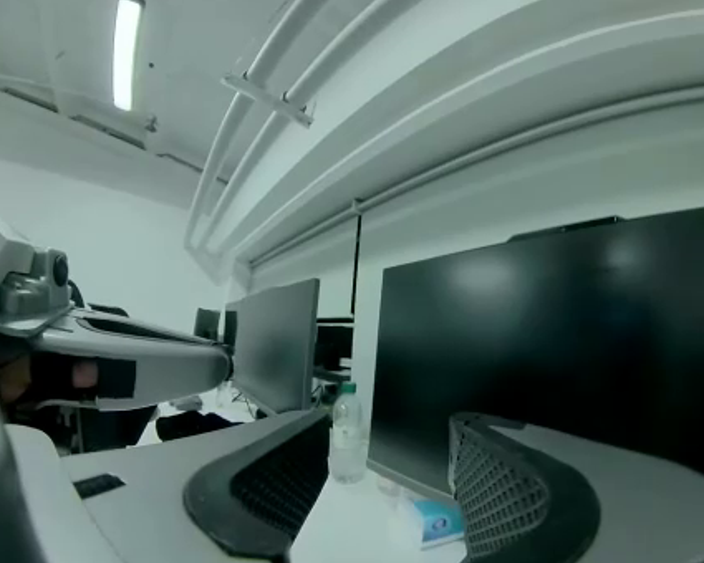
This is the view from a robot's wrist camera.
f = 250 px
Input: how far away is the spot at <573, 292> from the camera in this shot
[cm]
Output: 18.1cm, roughly.
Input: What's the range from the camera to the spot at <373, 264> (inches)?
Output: Roughly 44.7in.
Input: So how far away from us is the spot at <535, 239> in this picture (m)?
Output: That's 0.222m.
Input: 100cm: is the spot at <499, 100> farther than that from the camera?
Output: Nope.
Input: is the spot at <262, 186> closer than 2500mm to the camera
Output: Yep.
